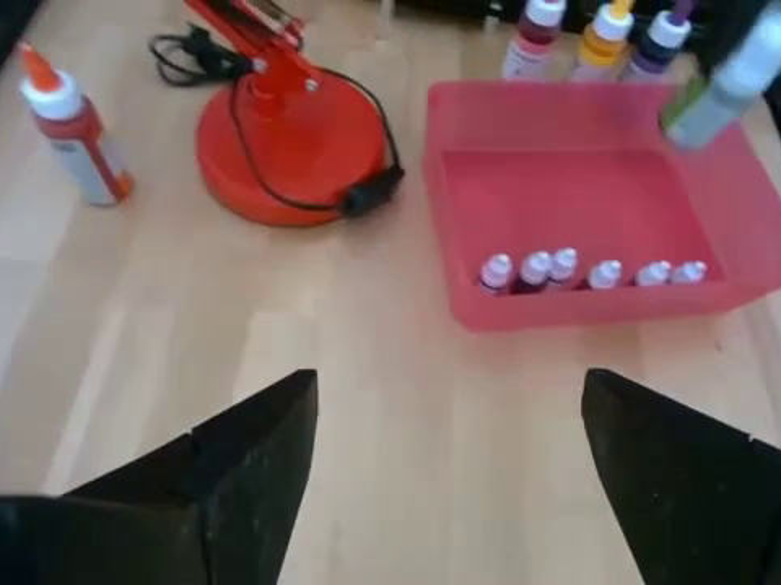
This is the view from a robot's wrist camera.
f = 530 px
[request] Is the small whitish bottle at (689,273) left or right of the robot hand?
[reply] right
[request] Distance from the jaw tips to the white cap at (497,268) along the approach axis?
[reply] 9.7 inches
[request] Tell me the sideways offset of the white cap at (497,268) relative to the end effector.
[reply] 2.0 inches to the right
